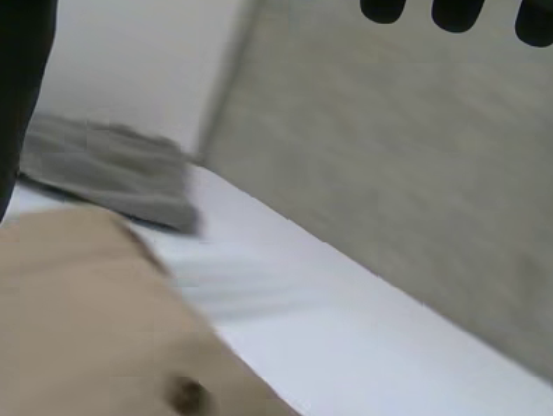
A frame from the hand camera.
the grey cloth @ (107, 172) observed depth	24.4 inches
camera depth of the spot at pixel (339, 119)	32.8 inches
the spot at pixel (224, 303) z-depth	19.8 inches
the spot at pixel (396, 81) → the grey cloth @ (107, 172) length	16.3 inches
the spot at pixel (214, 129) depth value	39.6 inches
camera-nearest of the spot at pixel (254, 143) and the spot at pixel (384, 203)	the spot at pixel (384, 203)
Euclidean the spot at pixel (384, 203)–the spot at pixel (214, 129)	14.7 inches
